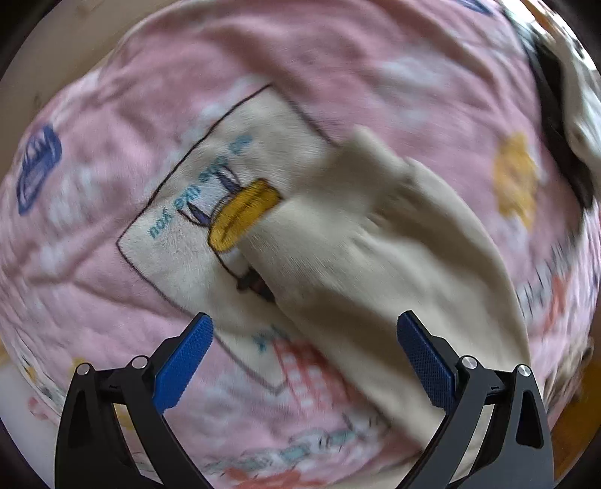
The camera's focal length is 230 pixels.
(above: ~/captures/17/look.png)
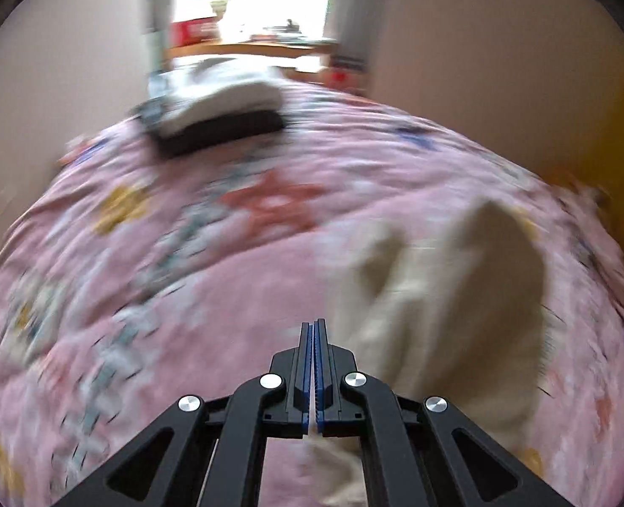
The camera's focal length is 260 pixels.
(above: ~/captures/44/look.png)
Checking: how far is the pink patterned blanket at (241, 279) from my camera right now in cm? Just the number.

32.6

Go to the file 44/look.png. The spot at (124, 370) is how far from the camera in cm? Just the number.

23.2

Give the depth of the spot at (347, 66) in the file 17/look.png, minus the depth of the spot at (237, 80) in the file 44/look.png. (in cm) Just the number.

-33.9

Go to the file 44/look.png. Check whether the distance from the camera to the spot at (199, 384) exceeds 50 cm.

no

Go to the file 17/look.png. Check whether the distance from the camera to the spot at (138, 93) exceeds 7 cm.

yes

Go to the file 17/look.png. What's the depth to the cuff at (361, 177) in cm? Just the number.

13.6

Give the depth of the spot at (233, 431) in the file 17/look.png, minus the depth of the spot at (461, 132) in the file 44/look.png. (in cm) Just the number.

-104.6

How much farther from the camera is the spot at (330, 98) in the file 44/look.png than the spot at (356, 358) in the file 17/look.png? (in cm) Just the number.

54.6

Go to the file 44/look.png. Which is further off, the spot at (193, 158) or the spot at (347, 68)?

spot at (347, 68)

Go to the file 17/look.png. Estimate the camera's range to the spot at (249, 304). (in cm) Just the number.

15.3

